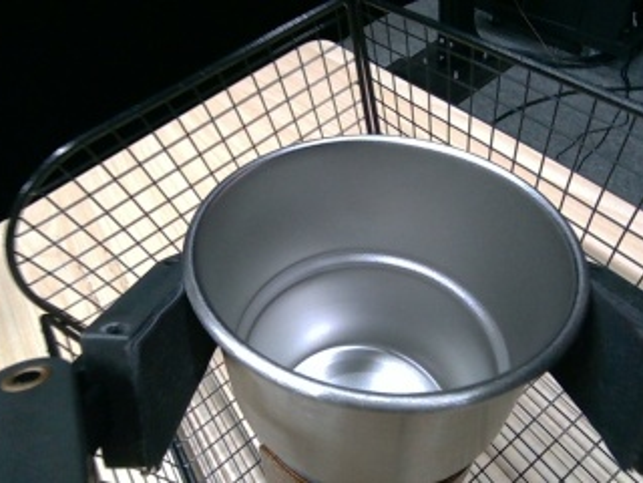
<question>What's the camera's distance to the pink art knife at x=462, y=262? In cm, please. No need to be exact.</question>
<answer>not visible</answer>
